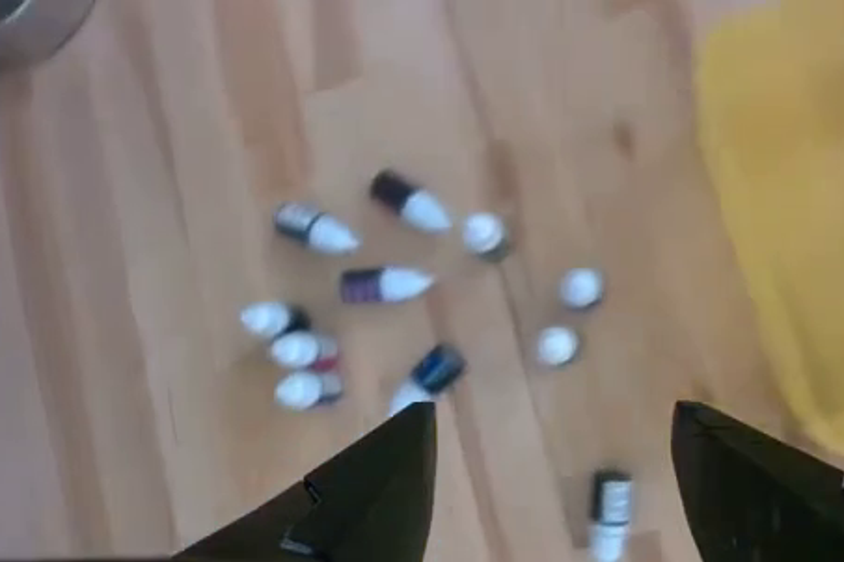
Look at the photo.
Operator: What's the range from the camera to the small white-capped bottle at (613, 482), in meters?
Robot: 0.290m
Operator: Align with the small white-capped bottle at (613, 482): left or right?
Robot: right
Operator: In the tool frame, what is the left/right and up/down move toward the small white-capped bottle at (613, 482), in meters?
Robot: 0.040m to the right / 0.114m down
